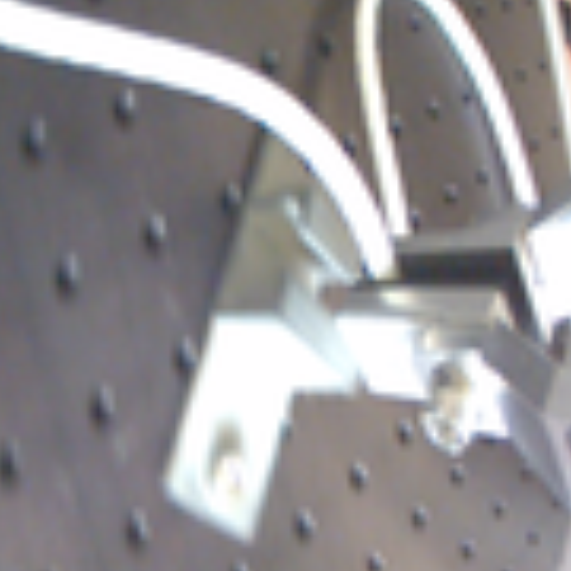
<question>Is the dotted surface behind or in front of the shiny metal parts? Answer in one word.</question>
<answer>Behind</answer>
<question>Could you estimate how far the bracket near <256, 415> is from the camera? Report lengths in inches. Number only.</question>
<answer>6.9</answer>
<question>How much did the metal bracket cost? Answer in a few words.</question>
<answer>Can't tell from the photo.</answer>
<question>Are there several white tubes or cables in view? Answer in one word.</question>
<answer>Yes</answer>
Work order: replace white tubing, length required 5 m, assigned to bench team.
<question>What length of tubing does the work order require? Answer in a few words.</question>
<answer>5 m</answer>
<question>what is distance of the spot at <383, 402> to the camera
Report lengths in inches. Number only.</question>
<answer>8.4</answer>
<question>What is the depth separation between the spot at <459, 155> and the spot at <548, 542>, the farther of the two? Report lengths in inches. Number only.</question>
<answer>1.7</answer>
<question>Guess how far the spot at <472, 60> is from the lens. Report lengths in inches. Number only.</question>
<answer>9.9</answer>
